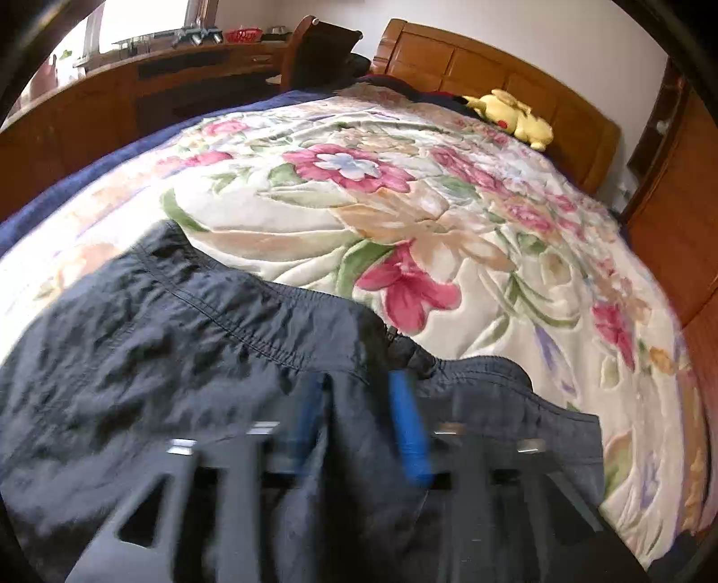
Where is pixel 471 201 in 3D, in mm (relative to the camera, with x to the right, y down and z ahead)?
(159, -150, 349)

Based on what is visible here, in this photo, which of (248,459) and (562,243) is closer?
(248,459)

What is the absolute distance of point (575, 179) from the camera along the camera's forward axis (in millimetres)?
1021

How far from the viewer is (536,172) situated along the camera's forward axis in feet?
2.564

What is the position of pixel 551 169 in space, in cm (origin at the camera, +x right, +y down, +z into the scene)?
(81.7, -58.7, 86.3)

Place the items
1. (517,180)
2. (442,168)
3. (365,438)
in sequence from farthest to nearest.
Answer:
(517,180) → (442,168) → (365,438)

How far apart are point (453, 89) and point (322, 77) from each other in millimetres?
667

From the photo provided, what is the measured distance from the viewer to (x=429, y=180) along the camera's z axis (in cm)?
35.8

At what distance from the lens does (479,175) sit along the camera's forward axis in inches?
18.39

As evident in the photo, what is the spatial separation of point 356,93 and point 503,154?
1.972 feet

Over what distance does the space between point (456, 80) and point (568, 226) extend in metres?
1.113

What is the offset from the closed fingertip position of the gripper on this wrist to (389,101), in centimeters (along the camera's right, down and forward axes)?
(12.3, -83.8, 73.5)

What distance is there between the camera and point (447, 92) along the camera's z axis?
3.442 ft

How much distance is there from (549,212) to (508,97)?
0.917 meters

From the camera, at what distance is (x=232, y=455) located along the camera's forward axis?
0.061m

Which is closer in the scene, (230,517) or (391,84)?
(230,517)

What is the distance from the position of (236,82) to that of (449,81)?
105.0 cm

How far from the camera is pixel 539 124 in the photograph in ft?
2.844

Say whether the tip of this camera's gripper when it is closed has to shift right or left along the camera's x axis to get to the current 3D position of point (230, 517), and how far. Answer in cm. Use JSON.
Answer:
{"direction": "left", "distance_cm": 2.7}

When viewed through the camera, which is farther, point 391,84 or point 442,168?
point 391,84

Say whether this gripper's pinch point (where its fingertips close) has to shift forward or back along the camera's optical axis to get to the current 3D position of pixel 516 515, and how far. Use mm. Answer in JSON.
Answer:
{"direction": "back", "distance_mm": 86}

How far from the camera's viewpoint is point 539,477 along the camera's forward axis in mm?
51

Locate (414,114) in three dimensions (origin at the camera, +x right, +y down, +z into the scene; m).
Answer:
(0.197, -0.671, 0.786)

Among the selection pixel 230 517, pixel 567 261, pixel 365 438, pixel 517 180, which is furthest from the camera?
pixel 517 180

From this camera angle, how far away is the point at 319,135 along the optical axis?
39.6cm

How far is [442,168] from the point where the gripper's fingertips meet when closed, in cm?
42.4

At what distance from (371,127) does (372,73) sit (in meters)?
1.041
